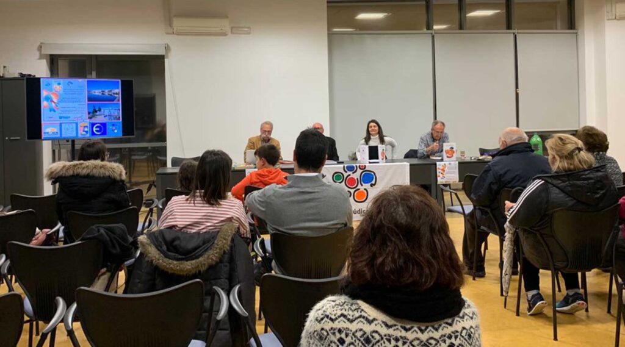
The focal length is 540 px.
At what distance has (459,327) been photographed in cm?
118

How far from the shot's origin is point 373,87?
28.6 ft

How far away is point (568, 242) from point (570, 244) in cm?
2

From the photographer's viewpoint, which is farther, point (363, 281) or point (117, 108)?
point (117, 108)

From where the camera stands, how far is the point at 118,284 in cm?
443

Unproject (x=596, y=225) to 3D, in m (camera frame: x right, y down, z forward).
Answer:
(1.65, 0.31, 3.17)

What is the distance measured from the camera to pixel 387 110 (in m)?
8.77

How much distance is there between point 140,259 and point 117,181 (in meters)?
1.62

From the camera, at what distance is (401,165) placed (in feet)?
21.0

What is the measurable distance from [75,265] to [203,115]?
233 inches

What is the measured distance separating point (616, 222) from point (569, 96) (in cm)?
666

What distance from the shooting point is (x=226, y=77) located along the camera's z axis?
8242mm

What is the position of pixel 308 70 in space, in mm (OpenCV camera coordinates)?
(-61, -1589, 8391)

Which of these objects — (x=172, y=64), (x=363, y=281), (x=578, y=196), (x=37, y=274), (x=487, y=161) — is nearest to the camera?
(x=363, y=281)

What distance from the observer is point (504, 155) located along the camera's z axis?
3941mm

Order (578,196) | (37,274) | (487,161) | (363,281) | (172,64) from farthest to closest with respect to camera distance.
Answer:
(172,64) > (487,161) > (578,196) > (37,274) > (363,281)

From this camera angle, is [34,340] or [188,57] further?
[188,57]

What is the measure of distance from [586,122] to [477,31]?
94.8 inches

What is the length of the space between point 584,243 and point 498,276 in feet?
4.29

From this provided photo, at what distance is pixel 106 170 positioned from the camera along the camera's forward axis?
3.64m

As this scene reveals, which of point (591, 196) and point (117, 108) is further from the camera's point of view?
point (117, 108)

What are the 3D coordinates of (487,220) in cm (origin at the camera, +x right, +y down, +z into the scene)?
(133, 36, 414)

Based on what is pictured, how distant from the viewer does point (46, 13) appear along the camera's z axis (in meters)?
7.91
